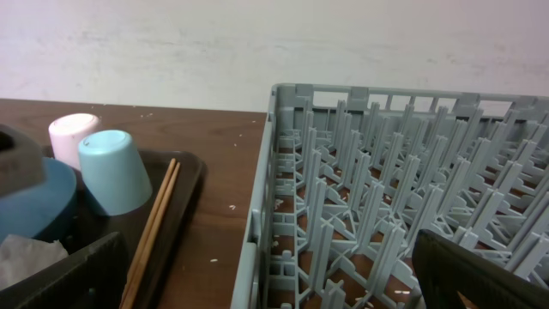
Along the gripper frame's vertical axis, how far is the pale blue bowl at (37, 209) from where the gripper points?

12.3 cm down.

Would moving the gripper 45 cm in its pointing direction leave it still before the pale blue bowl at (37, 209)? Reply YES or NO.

NO.

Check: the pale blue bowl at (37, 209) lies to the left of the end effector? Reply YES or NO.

YES.

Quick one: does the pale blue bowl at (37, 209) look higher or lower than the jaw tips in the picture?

Higher.

